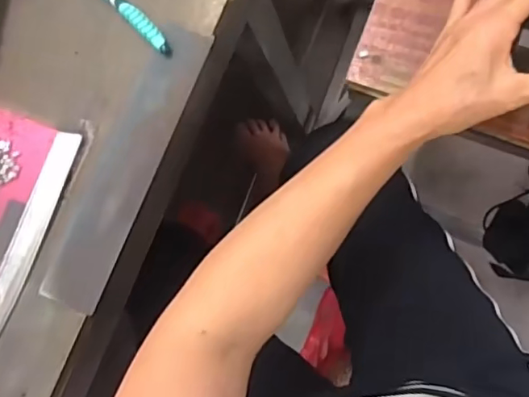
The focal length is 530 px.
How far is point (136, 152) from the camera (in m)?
0.441
